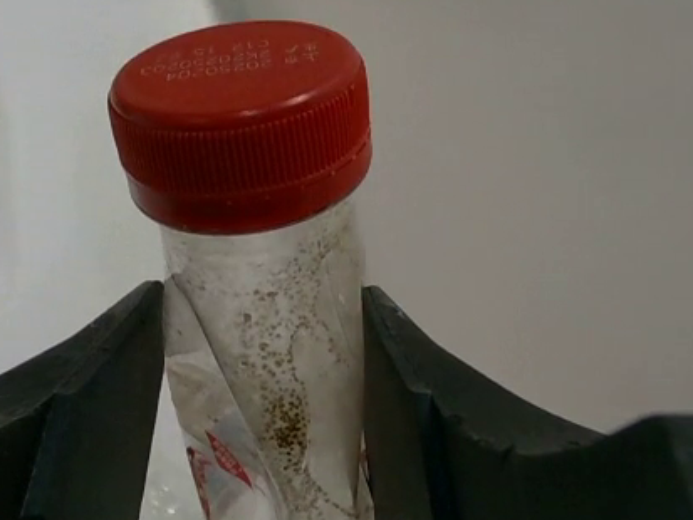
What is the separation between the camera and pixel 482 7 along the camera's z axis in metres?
0.586

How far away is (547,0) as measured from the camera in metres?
0.544

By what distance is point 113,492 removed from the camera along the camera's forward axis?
103 millimetres

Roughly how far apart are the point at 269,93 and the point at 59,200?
20.37 inches

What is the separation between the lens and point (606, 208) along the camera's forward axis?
52.7 centimetres

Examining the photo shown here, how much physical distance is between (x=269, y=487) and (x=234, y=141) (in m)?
0.076

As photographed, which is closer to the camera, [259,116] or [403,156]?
[259,116]

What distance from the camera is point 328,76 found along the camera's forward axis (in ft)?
0.325

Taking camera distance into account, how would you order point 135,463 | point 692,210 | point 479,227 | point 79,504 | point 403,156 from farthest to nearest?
point 403,156, point 479,227, point 692,210, point 135,463, point 79,504

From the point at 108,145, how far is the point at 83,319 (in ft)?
0.574

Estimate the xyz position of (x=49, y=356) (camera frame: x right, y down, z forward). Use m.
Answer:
(-0.044, 0.014, 0.095)

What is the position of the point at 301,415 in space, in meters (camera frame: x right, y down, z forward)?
(-0.009, 0.029, 0.125)

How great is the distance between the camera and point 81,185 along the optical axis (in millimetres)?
572

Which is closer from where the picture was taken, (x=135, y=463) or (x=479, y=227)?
(x=135, y=463)

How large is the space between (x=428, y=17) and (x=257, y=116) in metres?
0.583

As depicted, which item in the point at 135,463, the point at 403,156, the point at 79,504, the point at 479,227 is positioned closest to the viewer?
the point at 79,504

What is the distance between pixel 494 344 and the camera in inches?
23.88

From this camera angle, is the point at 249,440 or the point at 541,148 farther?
the point at 541,148

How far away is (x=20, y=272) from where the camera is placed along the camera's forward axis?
0.511m

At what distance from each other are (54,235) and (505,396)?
20.76 inches

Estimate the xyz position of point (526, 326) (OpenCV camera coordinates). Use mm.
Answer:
(152, 56, 584)

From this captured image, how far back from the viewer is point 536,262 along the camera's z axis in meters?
0.572

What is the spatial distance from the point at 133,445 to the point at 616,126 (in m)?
0.488
